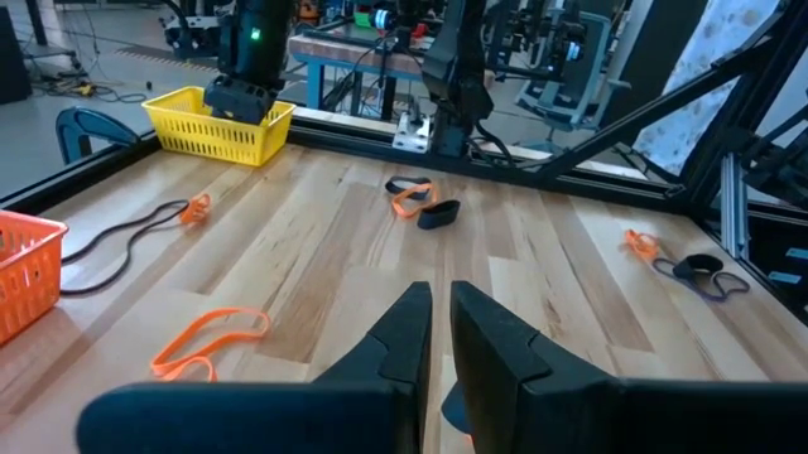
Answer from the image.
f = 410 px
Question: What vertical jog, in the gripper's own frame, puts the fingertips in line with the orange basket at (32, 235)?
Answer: 3.6 cm down

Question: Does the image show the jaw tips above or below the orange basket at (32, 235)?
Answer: Below

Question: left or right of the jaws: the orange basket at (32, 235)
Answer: Left

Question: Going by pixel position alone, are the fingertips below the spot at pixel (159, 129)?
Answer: Yes

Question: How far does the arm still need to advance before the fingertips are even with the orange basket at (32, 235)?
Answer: 14.4 cm

